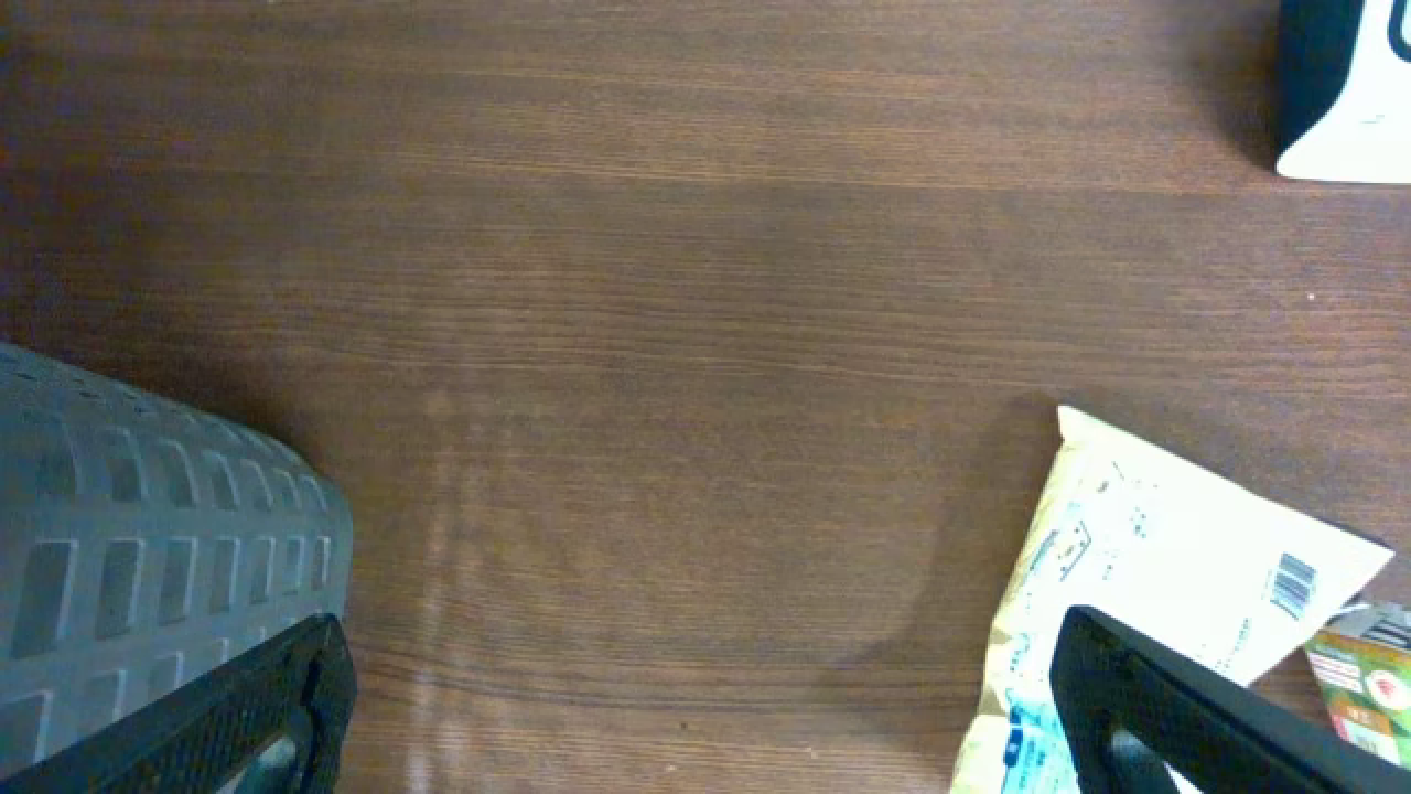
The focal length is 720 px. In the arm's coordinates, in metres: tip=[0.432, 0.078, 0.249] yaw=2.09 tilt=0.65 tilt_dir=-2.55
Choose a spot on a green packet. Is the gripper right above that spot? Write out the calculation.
Green packet: pixel (1359, 649)
Where the gripper would land: (731, 568)
Gap right in the picture: about 0.273 m
Gap up in the picture: about -0.029 m
Picture right, in the arm's axes = (cos(yaw), sin(yaw)) = (cos(2.09), sin(2.09)) = (-0.496, 0.868)
Picture up, in the arm's axes = (-sin(yaw), cos(yaw)) = (-0.868, -0.496)
Move = gap right * picture right + gap up * picture up = 0.273 * (-0.496, 0.868) + (-0.029) * (-0.868, -0.496) = (-0.110, 0.251) m
New position = tip + move = (0.432, 0.078) + (-0.110, 0.251) = (0.322, 0.329) m
Distance to move = sqrt((-0.110)^2 + 0.251^2) = 0.274 m
Lined up (within 0.02 m)? 0.274 >= 0.02, so no
